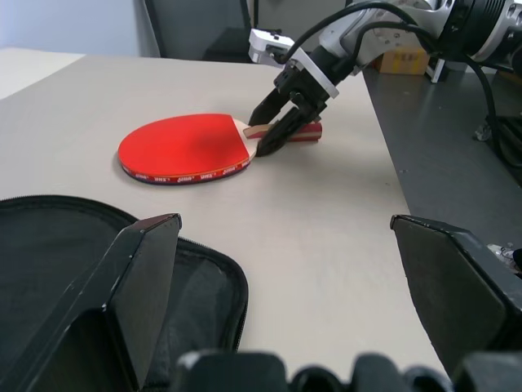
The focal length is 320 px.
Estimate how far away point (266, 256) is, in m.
0.270
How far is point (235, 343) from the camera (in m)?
0.208
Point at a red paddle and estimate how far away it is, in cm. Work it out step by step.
Location: (196, 147)
Endpoints: (118, 155), (257, 142)
Apparent span = √((257 - 118)² + (155 - 142)²) = 140 px
Actual span ≈ 16.2 cm
Distance from the camera = focal length · actual span / apparent span = 320 · 16.2 / 140 = 37.0 cm
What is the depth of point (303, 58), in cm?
32.8
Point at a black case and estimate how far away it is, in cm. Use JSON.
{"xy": [102, 312], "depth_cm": 5.7}
